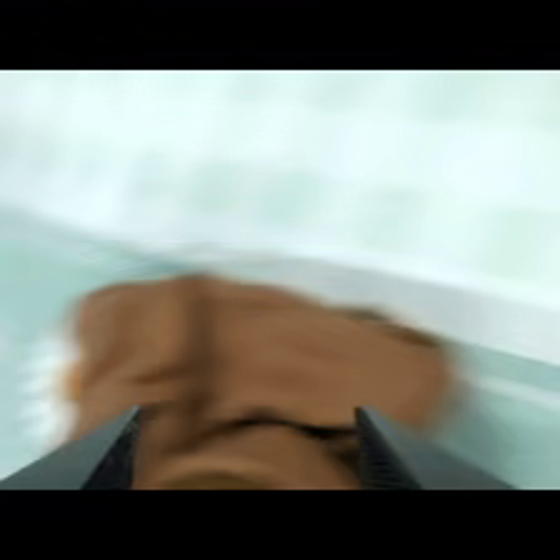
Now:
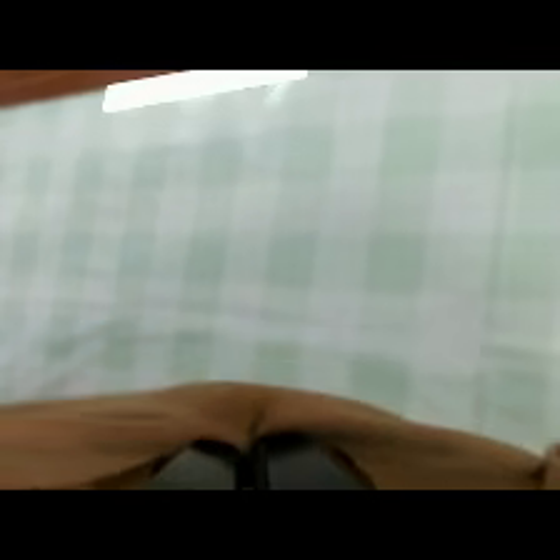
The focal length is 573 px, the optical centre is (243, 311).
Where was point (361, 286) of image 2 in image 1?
out of view
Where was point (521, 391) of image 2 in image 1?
out of view
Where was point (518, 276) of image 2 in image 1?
out of view
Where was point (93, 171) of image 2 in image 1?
out of view
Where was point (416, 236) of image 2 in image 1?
out of view
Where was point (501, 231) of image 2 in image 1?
out of view
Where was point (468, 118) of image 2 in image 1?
out of view
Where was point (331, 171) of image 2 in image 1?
out of view
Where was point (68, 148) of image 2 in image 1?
out of view
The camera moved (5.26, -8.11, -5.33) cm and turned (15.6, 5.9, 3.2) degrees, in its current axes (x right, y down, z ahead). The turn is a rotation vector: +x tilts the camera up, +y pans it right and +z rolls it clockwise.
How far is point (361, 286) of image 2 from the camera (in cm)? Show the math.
Match in image 1: out of view, so can't triangulate
Depth ≈ 39.6 cm
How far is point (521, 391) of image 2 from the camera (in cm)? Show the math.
Match in image 1: out of view, so can't triangulate
Depth ≈ 33.3 cm
